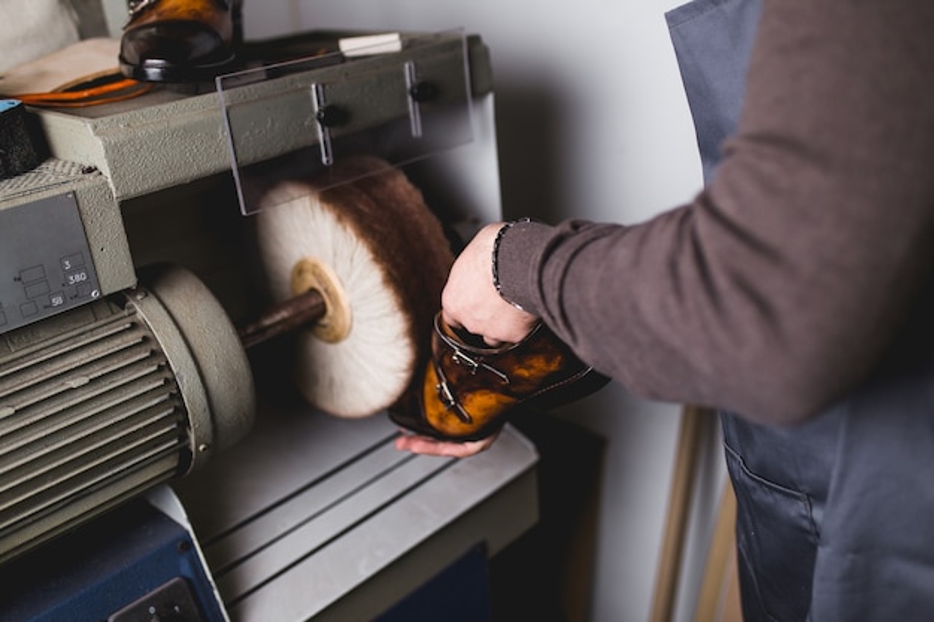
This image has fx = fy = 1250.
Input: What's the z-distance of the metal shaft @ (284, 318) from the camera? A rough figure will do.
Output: roughly 1.38 metres
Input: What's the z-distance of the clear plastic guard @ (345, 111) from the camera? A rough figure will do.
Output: roughly 1.29 metres
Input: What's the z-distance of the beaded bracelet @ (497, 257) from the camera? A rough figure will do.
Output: roughly 1.08 metres
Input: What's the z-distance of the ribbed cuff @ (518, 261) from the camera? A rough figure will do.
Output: roughly 1.06 metres
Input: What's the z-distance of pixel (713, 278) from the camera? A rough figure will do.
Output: roughly 0.90 metres
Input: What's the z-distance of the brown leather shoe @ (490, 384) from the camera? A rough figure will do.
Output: roughly 1.27 metres
